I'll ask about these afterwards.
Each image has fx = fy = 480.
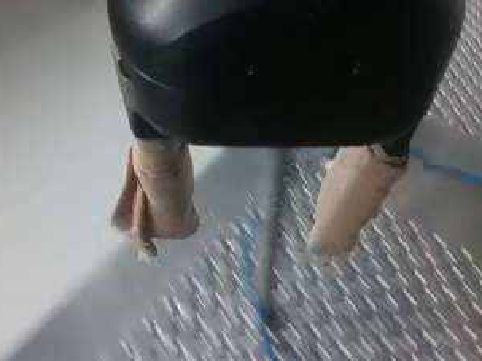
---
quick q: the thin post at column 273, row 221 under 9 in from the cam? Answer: No
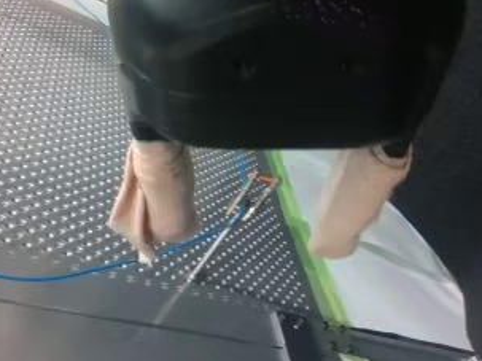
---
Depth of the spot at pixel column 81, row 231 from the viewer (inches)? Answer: About 21.0 in
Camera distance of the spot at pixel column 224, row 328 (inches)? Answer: About 21.2 in
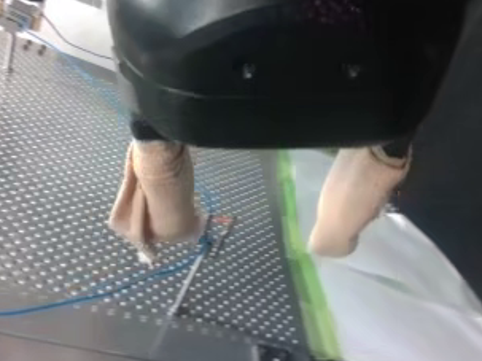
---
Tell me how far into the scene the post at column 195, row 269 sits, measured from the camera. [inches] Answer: About 22.7 in
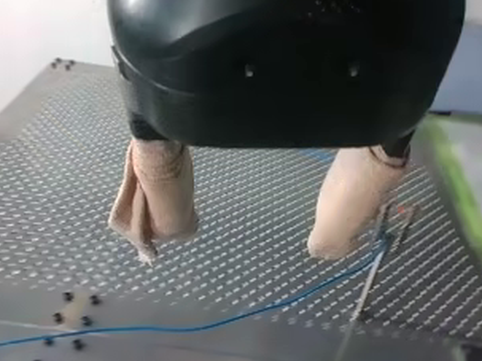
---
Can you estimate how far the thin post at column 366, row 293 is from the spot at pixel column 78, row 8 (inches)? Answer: About 49.9 in
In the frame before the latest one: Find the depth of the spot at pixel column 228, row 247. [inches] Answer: About 30.1 in
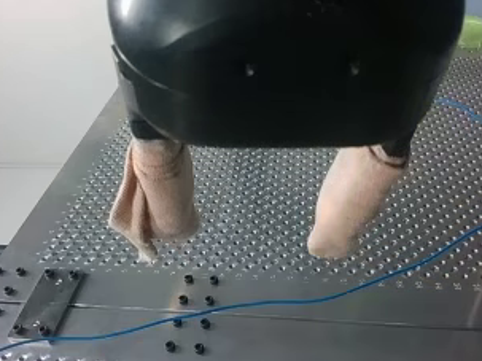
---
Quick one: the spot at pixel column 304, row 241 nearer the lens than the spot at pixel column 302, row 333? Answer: No
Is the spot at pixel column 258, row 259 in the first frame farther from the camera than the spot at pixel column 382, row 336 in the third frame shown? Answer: No
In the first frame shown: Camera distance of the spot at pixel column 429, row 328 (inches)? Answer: About 12.4 in
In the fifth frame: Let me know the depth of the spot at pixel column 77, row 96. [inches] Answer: About 69.6 in
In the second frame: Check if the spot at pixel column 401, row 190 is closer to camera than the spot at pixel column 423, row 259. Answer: No
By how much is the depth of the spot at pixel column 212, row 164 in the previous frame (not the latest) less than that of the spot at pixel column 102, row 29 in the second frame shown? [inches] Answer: 6.2 in
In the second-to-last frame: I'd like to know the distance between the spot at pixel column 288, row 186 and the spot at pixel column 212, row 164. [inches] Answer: About 5.3 in
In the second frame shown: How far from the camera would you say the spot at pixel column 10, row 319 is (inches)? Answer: About 16.3 in
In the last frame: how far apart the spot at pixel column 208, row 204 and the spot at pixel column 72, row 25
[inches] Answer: About 46.4 in
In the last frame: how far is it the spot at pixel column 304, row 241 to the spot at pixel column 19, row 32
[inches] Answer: About 56.8 in
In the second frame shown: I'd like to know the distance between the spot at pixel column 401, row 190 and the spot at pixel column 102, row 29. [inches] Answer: About 29.6 in
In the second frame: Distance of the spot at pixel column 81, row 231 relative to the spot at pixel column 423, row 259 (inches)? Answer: About 27.9 in
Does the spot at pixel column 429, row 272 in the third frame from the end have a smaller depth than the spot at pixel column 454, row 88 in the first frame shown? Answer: No
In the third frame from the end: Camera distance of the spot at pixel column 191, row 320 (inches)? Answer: About 24.4 in
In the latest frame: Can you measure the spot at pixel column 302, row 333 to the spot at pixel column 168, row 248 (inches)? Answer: About 8.0 in
